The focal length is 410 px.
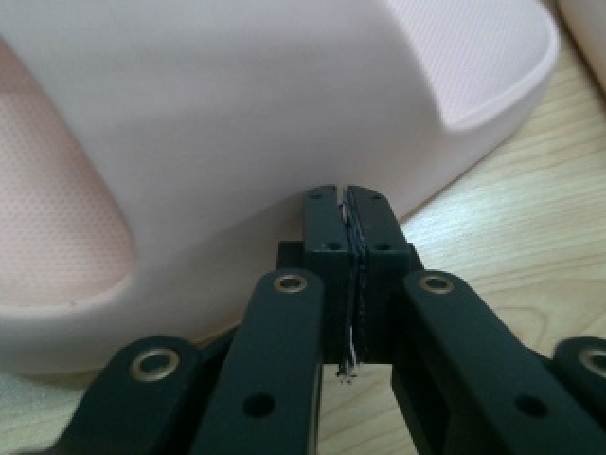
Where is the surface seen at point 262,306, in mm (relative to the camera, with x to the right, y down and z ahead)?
(-7, 13, 70)

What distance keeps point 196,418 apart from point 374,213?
0.195 ft

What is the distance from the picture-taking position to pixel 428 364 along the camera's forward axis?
64 millimetres

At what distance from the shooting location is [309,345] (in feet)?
0.199

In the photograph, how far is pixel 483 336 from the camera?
62mm

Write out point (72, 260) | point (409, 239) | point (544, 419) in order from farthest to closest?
point (409, 239) → point (72, 260) → point (544, 419)

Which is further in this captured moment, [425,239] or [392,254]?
[425,239]

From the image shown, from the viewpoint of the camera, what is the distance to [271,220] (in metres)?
0.106

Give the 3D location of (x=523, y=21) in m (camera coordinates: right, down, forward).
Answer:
(0.108, -0.100, 0.195)

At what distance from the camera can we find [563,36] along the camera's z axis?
21.9 centimetres

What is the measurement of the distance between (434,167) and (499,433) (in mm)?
119

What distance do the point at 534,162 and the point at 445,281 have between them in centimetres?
13.1

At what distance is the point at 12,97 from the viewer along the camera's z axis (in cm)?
10.6

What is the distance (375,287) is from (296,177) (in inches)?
1.54

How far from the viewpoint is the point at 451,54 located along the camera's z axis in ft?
0.598

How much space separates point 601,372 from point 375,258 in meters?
0.040

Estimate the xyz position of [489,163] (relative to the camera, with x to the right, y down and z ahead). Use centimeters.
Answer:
(8.0, -2.7, 17.2)

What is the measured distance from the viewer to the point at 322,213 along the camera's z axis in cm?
9.8

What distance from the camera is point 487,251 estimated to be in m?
0.154

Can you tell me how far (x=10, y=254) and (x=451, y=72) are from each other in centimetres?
17.3

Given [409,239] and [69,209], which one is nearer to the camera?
[69,209]

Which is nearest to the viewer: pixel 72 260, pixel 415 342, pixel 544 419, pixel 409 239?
pixel 544 419
